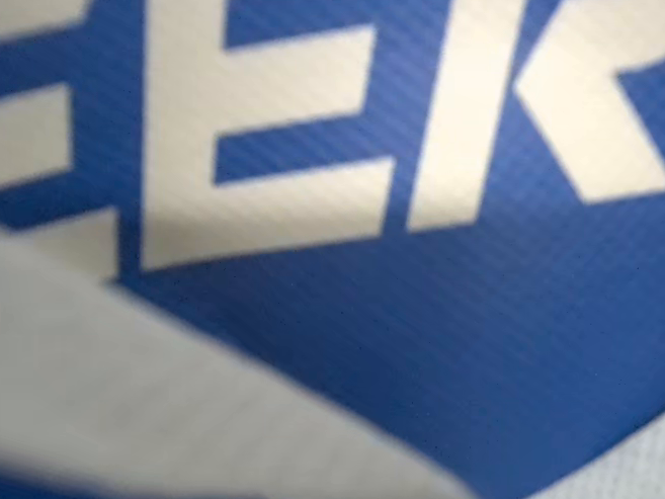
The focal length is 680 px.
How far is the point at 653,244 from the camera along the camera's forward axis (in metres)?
0.064

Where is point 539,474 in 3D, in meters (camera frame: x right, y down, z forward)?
(0.024, 0.025, 0.074)

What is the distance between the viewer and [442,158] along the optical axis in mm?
63

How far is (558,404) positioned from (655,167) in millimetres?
25

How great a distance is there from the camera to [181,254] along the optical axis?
0.067 meters

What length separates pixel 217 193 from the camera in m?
0.065

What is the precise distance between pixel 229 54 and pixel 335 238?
0.017 m

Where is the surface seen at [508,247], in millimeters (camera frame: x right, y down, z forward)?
(17, 0, 65)

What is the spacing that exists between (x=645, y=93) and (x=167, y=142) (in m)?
0.042

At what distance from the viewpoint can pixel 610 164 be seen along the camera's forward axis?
0.204 ft

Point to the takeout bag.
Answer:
(430, 372)

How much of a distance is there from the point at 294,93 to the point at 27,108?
2.2cm

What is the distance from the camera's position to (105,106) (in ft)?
0.208

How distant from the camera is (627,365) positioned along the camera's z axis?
6.9 centimetres

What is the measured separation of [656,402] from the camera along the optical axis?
7.1cm
